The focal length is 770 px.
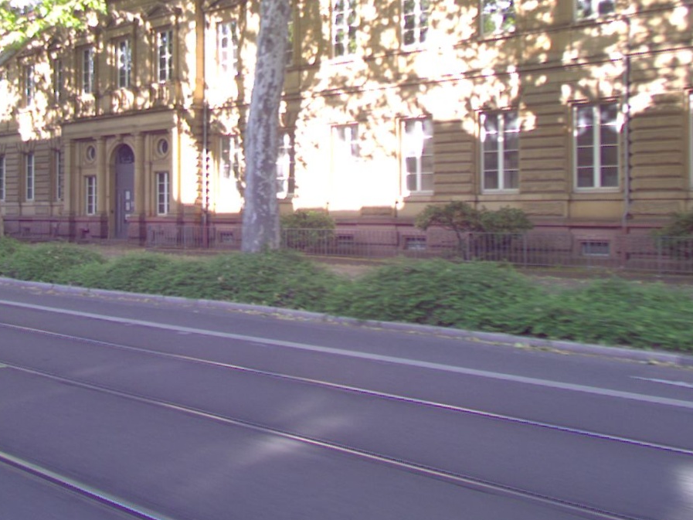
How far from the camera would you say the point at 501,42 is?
22.2m

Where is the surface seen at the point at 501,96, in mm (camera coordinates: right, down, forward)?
(4171, -4410, 22139)

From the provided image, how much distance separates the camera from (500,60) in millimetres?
22204

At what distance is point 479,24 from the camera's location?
74.0 ft

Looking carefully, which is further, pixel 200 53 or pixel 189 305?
pixel 200 53

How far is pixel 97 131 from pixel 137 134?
8.30ft

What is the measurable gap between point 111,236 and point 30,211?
6.69 metres

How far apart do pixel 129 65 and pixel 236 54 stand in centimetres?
543

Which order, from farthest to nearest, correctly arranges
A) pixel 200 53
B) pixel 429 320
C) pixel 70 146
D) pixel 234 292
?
1. pixel 70 146
2. pixel 200 53
3. pixel 234 292
4. pixel 429 320

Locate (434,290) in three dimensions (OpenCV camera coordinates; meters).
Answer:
(1.13, 0.39, 10.80)

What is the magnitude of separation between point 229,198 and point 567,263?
12.1 meters

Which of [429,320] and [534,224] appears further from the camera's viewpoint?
[534,224]

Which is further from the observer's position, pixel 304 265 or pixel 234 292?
pixel 304 265

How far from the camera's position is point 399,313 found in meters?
10.8

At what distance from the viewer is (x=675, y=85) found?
19.5 metres

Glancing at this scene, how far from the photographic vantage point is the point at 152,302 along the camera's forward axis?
13141 millimetres

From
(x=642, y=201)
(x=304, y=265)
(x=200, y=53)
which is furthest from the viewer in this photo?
(x=200, y=53)

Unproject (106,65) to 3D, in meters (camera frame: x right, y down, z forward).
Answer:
(-9.73, -7.69, 29.91)

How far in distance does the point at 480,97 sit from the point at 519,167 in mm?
4242

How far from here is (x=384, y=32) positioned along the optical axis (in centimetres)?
2404

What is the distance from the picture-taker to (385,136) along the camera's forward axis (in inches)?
947

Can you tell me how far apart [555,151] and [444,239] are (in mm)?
3820

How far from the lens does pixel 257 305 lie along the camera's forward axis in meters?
12.1
